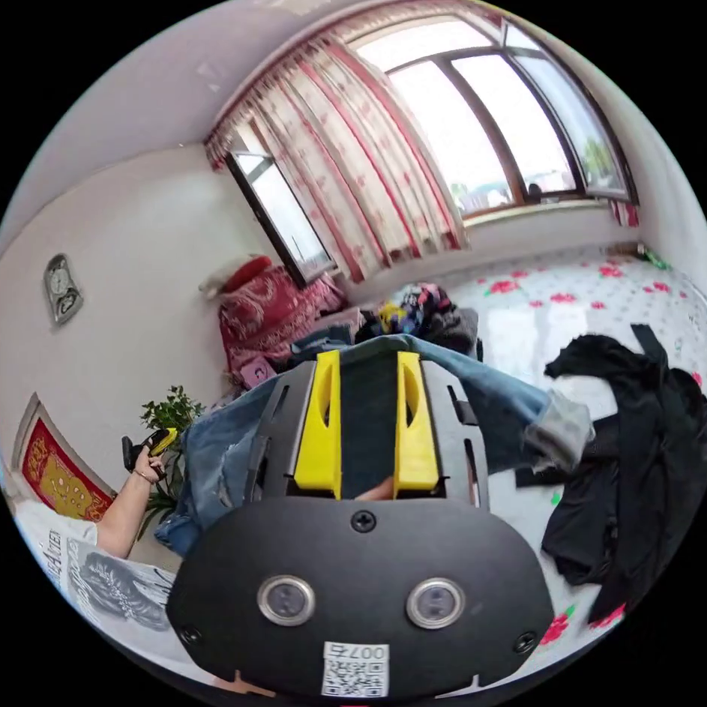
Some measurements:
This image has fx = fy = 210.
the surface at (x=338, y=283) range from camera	229 centimetres
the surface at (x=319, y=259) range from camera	218 centimetres
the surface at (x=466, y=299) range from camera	133 centimetres
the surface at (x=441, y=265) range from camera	176 centimetres
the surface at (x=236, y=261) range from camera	174 centimetres
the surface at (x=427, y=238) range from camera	163 centimetres
